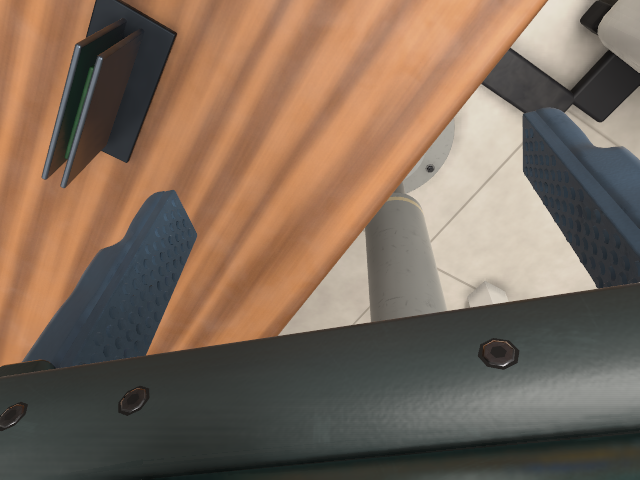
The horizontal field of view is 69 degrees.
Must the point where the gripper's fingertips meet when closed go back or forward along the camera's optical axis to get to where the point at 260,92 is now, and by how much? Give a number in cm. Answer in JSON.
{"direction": "forward", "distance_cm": 29.8}

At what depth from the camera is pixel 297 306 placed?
619 mm

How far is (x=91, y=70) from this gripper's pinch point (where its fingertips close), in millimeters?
300

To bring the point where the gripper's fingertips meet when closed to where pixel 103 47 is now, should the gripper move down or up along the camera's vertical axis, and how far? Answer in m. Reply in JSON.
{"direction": "up", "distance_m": 0.138}

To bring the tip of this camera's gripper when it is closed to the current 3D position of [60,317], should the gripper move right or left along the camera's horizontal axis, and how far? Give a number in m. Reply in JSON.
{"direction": "left", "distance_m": 0.069}

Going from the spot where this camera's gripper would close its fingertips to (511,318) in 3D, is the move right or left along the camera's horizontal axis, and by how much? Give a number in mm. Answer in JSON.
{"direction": "right", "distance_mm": 18}

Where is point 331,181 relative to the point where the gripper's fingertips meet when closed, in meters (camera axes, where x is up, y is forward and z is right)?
(0.044, 0.352, 0.005)

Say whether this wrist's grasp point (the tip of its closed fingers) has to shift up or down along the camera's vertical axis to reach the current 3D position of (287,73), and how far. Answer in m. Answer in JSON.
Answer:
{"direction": "up", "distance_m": 0.137}

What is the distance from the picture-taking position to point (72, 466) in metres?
0.06

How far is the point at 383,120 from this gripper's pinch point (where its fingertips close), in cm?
32.9

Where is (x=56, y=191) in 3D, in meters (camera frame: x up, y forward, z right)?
(0.055, 0.526, -0.297)

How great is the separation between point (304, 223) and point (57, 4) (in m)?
0.31

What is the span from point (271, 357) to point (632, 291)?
4.9 centimetres

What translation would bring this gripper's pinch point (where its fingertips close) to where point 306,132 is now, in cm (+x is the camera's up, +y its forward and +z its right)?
(8.9, 32.0, -2.1)

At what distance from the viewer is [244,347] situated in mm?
70

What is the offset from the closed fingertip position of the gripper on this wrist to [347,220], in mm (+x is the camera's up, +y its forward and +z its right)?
(3, 382, 24)

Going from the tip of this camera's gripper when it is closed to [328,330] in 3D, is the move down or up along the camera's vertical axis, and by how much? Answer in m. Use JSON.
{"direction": "down", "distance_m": 0.033}

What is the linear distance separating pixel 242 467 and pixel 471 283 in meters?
1.61

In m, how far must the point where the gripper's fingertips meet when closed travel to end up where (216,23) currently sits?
0.33

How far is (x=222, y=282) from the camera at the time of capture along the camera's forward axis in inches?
23.53
